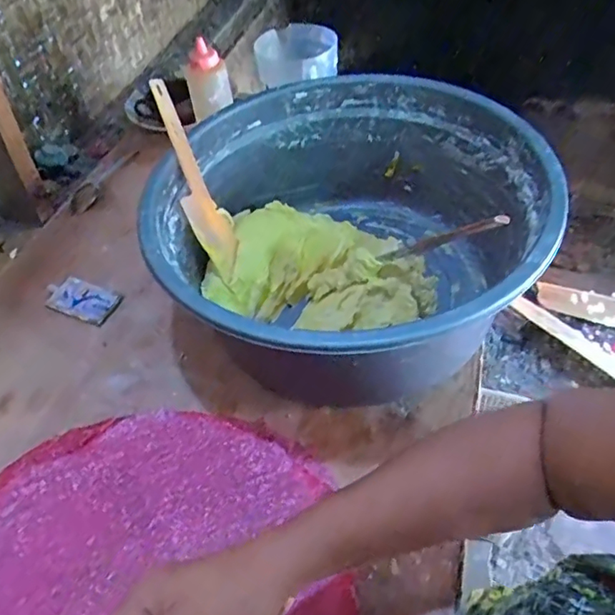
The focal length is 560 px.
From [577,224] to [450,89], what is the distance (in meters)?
1.511

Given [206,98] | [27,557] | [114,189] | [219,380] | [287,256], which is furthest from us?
[114,189]

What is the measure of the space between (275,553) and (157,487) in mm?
226

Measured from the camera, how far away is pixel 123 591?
1.535 feet

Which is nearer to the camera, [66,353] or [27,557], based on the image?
[27,557]

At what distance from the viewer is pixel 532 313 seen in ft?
5.489

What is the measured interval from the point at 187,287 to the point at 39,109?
0.744 metres

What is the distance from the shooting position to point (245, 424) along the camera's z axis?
56.8cm

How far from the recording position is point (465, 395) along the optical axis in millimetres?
577

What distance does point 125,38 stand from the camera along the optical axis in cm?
120.4

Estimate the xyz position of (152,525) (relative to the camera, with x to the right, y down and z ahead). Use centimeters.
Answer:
(-14.1, 19.9, 50.6)

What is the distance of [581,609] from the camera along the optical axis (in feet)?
0.848

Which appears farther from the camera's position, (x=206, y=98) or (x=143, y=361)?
(x=206, y=98)

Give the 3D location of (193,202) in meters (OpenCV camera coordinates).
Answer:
(-0.127, -0.117, 0.618)

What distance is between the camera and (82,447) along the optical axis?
55.6 centimetres

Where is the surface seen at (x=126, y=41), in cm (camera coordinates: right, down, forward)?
(-39.4, -58.0, 121.0)

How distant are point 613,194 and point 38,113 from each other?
5.862 ft

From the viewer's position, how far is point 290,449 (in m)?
0.559

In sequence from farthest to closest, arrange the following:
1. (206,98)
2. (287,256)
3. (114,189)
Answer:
1. (114,189)
2. (206,98)
3. (287,256)

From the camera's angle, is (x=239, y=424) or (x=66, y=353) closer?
(x=239, y=424)

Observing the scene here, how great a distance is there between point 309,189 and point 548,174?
32.6cm

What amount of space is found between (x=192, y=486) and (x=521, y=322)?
1.388 meters

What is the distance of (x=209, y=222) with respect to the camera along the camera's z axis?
623 millimetres
